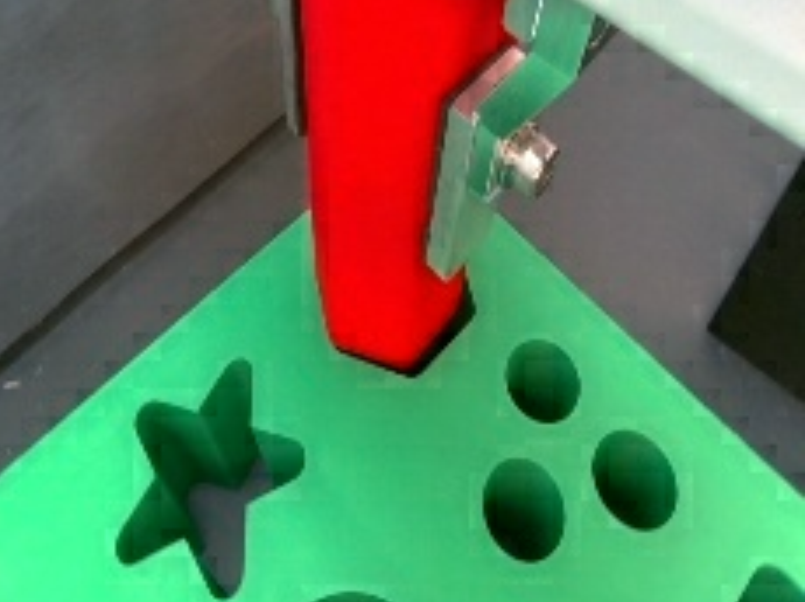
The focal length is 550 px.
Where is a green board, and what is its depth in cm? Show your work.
Pixel: (540, 519)
Edge pixels: (5, 472), (775, 472)
Apparent size = 775 - 5 = 770 px
Actual size: about 22.3 cm
Distance from the camera = focal length * actual size / apparent size = 550 * 22.3 / 770 = 15.9 cm
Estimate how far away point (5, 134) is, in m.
0.246
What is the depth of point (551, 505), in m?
0.157
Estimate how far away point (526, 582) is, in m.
0.140
